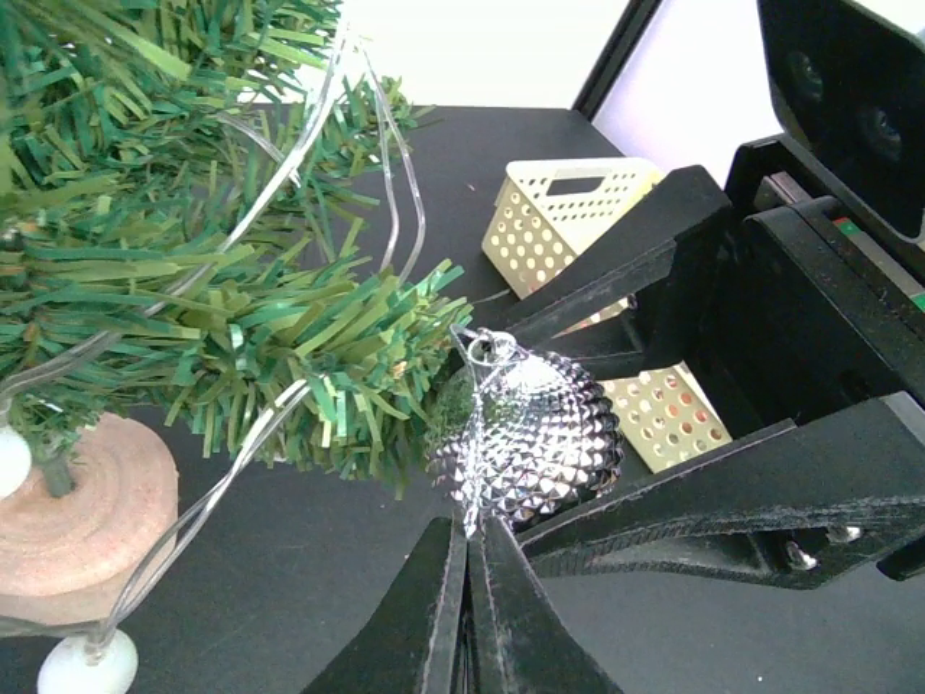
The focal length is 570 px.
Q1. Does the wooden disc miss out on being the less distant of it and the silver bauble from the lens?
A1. Yes.

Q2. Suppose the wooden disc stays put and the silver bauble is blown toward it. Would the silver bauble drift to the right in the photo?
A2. No.

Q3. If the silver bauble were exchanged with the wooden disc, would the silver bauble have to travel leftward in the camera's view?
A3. Yes.

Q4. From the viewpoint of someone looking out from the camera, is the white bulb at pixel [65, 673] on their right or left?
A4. Left.

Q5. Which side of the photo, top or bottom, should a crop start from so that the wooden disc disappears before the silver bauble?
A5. Bottom.

